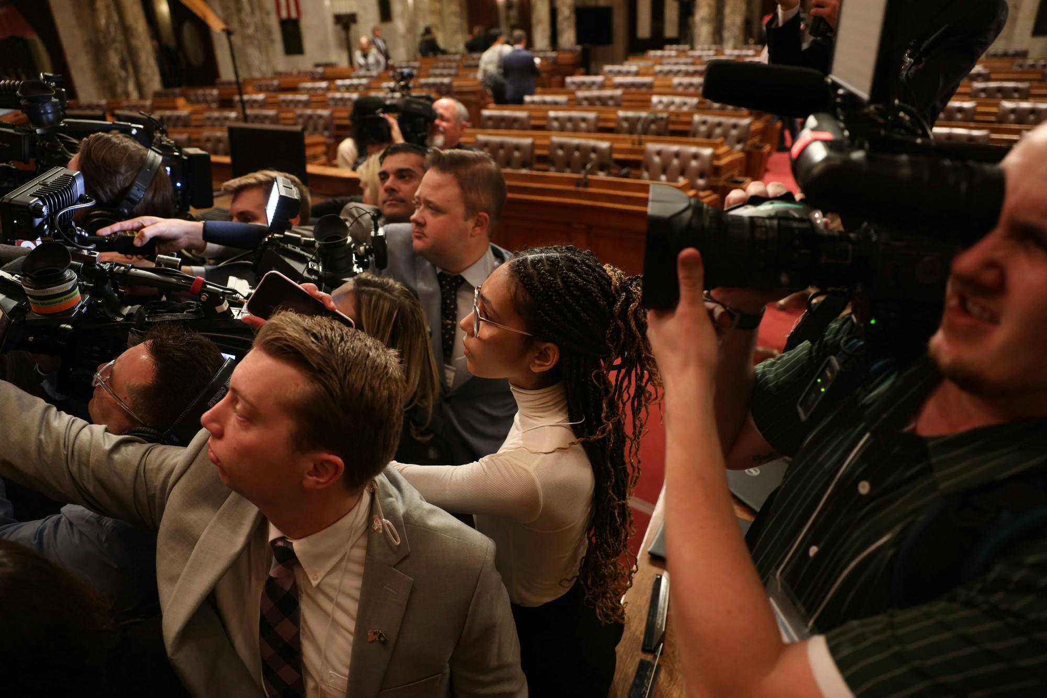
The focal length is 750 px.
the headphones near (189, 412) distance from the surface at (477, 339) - 45.8 centimeters
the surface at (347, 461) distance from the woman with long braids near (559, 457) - 31.9 centimeters
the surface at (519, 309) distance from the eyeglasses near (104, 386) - 65.8 centimeters
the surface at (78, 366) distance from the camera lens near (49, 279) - 18.2 centimeters
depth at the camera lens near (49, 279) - 112.0 centimeters
